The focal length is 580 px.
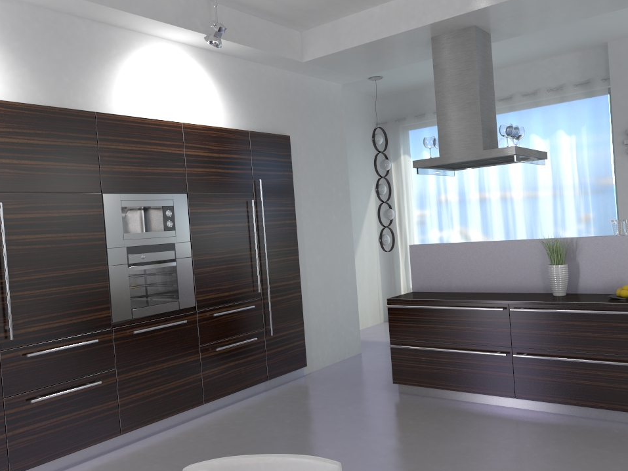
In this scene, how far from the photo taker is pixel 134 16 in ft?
14.3

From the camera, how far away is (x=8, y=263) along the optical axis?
375cm

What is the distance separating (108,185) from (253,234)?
156 centimetres

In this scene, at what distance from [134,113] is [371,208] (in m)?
4.87

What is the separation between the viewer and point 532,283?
15.9ft

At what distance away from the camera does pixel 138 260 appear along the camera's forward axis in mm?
4516

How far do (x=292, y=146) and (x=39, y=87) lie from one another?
8.78ft

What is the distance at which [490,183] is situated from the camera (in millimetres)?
8065

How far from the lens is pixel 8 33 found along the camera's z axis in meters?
3.89

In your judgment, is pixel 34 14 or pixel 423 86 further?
pixel 423 86

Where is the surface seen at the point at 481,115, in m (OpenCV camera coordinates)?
(1.47, -1.06, 5.11)

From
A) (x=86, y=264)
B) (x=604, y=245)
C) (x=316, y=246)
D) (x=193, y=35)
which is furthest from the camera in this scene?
(x=316, y=246)

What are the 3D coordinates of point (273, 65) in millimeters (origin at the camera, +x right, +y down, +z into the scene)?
(-412, -1721, 5913)

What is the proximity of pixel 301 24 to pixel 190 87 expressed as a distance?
4.36 ft

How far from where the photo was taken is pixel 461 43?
517 centimetres

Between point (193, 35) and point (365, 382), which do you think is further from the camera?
point (365, 382)

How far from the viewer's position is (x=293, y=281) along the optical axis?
5.93 meters

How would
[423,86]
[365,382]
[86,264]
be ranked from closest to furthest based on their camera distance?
[86,264], [365,382], [423,86]

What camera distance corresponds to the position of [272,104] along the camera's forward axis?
592 centimetres

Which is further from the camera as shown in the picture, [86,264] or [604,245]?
[604,245]

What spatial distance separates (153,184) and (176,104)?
0.77m

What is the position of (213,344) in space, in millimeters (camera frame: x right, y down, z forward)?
(-873, 950, 5065)

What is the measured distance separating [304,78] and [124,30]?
223cm
